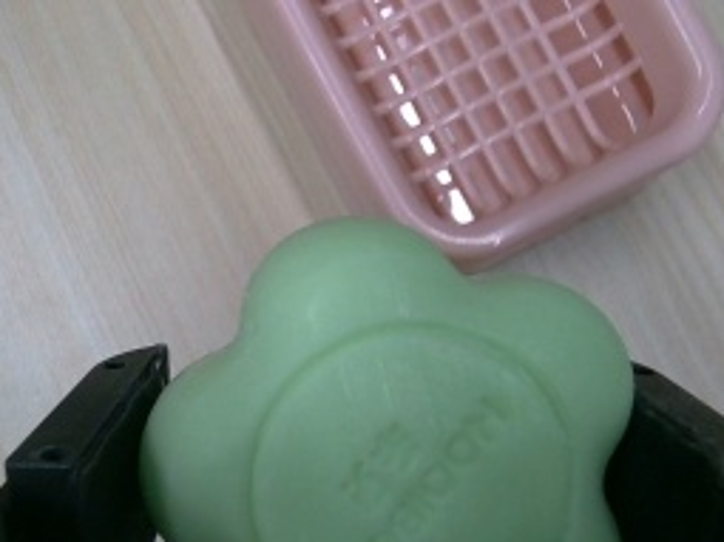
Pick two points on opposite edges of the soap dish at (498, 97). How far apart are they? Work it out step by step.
Actual size ≈ 8.2 cm
Edges: (339, 131), (711, 131)
Size in pixels = 711 - 339 = 372 px
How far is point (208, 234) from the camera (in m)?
0.169
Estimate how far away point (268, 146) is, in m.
0.170
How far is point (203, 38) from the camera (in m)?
0.172
